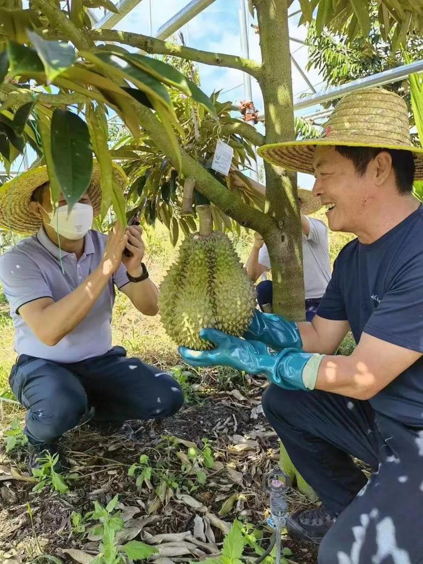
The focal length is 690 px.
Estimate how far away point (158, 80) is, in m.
1.070
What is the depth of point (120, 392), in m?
2.255
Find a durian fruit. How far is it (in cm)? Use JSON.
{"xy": [206, 291], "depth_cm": 168.3}
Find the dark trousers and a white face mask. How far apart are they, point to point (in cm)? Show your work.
Dark trousers: pixel (90, 390), depth: about 231.6 cm
White face mask: pixel (72, 220), depth: about 197.1 cm
Difference across the image: about 53.8 cm
Depth difference = 231.6 - 197.1 = 34.5 cm
Distance = sqrt(difference across the image^2 + depth difference^2) = sqrt(53.8^2 + 34.5^2) = 63.9 cm
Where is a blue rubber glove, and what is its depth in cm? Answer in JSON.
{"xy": [257, 359], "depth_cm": 166.7}
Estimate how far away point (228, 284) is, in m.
1.664
